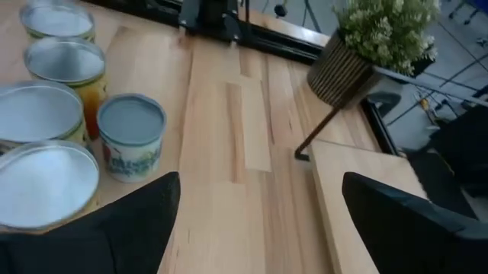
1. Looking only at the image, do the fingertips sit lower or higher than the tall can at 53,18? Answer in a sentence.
The fingertips are lower in the image.
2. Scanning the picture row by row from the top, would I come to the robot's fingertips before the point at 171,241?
Yes.
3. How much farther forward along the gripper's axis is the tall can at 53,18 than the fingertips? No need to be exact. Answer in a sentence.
Projected onto the approach axis, the distance from the fingertips to the tall can at 53,18 comes to 20 cm.
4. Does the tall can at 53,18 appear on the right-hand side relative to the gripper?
no
